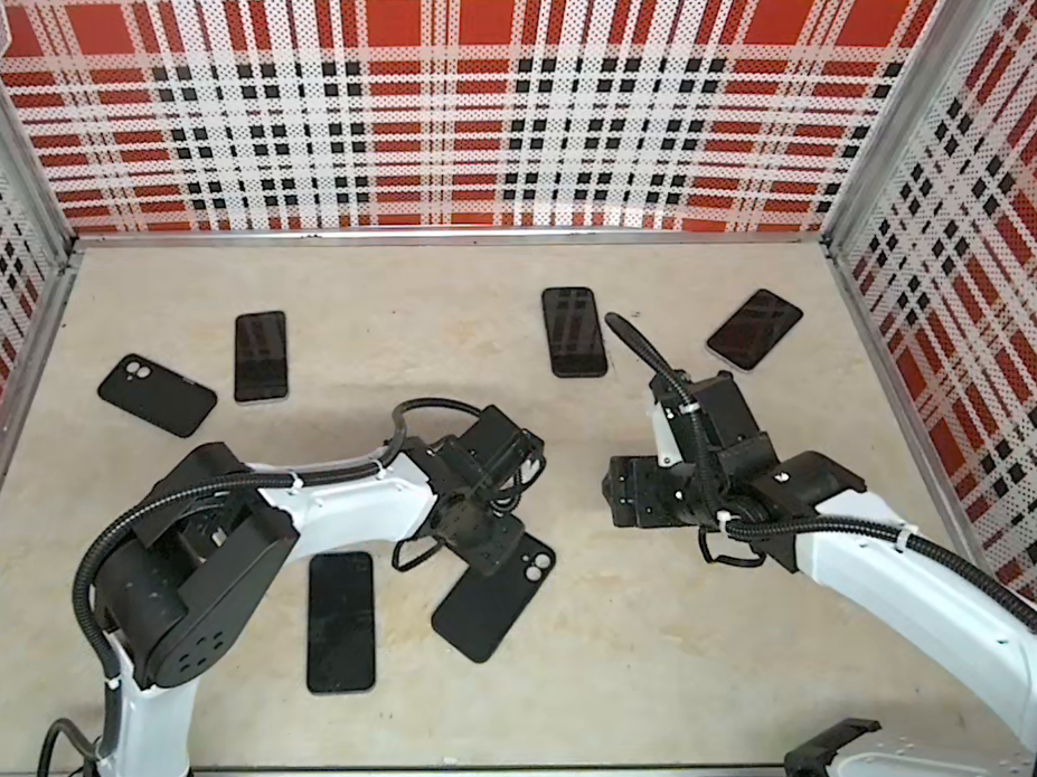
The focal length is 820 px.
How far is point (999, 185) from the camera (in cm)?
93.9
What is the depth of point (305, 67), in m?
1.06
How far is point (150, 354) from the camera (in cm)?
110.5
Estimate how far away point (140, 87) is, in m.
1.08
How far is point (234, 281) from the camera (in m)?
1.23
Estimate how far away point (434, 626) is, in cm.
86.7
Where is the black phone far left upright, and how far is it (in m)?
(262, 357), 1.218 m
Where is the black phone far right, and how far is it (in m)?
(760, 325), 1.157 m
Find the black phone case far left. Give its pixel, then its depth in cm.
(144, 387), 106.7 cm
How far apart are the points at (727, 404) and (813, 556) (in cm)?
13.5
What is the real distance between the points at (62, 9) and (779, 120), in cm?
94.2
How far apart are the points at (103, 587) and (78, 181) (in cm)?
82.9
